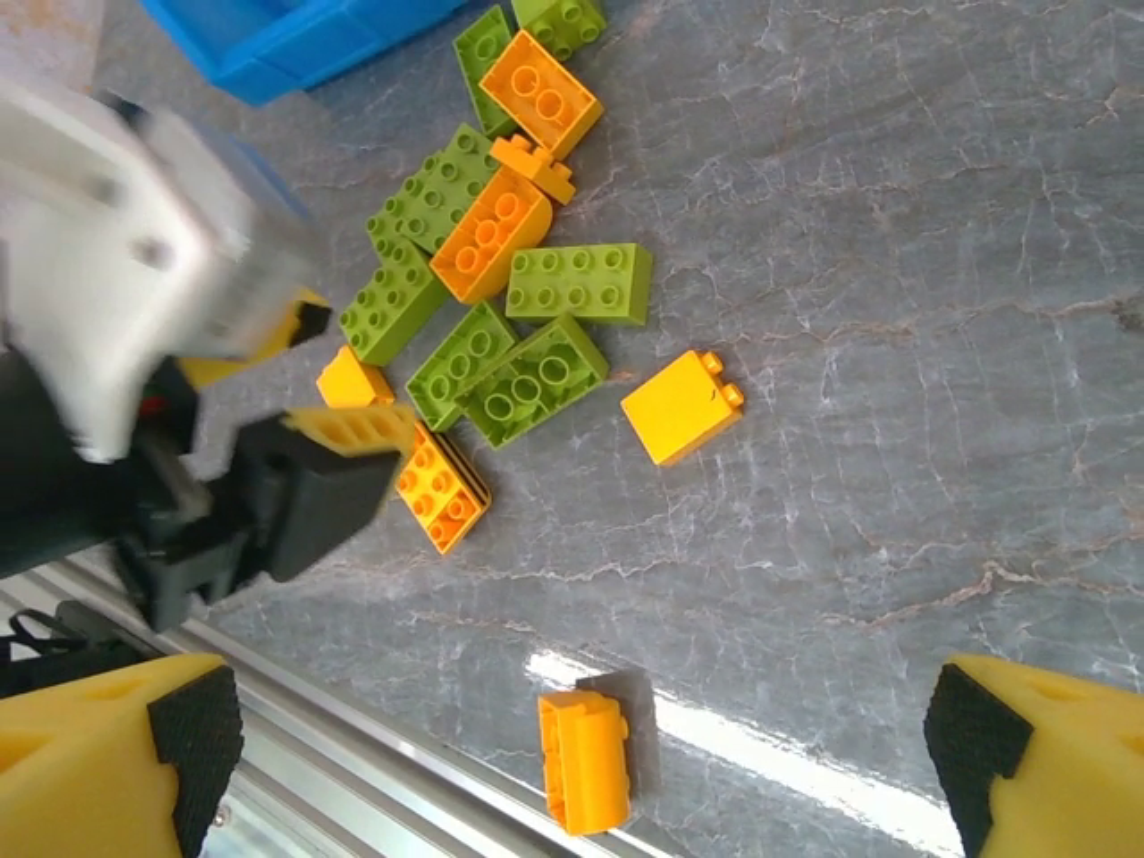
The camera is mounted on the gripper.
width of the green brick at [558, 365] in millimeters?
35
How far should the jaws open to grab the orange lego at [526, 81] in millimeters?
31
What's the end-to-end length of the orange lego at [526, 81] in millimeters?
52
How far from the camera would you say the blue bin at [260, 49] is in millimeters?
383
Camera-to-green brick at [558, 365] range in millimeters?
311
